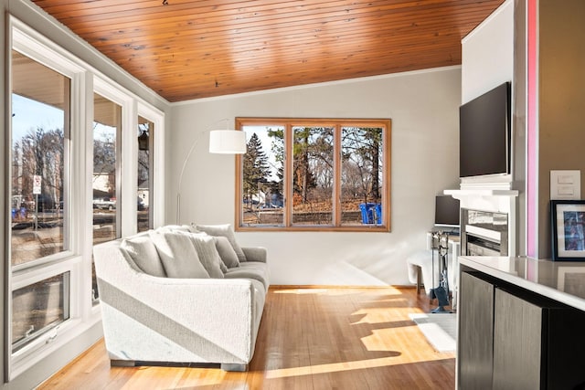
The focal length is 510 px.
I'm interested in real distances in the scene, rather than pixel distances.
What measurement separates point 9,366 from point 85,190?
1479mm

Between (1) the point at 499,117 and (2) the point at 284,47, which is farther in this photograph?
(2) the point at 284,47

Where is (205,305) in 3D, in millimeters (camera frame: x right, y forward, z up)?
(-611, 3561, -774)

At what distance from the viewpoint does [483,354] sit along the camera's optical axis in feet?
7.79

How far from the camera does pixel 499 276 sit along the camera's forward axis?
221 cm

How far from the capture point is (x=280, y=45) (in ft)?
15.8

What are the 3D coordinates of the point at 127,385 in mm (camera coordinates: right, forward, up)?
(-1078, 3326, -1249)

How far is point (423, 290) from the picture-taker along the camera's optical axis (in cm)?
658

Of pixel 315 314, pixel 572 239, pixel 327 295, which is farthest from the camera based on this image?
pixel 327 295

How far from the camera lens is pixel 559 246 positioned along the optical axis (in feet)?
8.43

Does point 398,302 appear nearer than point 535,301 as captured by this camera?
No

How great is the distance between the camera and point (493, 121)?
404 centimetres

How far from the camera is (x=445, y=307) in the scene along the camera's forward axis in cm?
581

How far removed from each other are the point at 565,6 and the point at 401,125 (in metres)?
4.16

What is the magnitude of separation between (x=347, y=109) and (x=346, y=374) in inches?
158

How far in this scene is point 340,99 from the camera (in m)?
6.77

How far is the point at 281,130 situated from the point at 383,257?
2170mm

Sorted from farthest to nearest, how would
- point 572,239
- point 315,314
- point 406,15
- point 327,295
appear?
point 327,295 > point 315,314 > point 406,15 > point 572,239

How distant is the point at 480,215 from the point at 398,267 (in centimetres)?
262

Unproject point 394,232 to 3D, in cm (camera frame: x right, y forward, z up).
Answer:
(136, 677, -50)

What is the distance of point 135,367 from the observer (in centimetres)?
369

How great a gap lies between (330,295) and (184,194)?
2330 millimetres

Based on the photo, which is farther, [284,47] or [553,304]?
[284,47]
